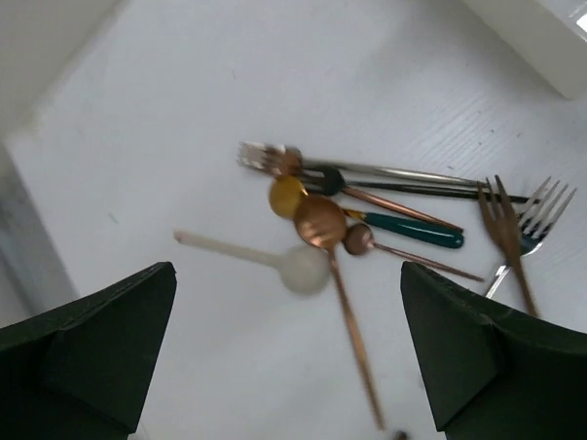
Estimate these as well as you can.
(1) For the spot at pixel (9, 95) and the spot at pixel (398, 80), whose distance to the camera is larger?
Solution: the spot at pixel (9, 95)
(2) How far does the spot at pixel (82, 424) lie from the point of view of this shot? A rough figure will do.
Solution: about 9 cm
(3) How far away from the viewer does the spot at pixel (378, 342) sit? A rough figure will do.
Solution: about 33 cm
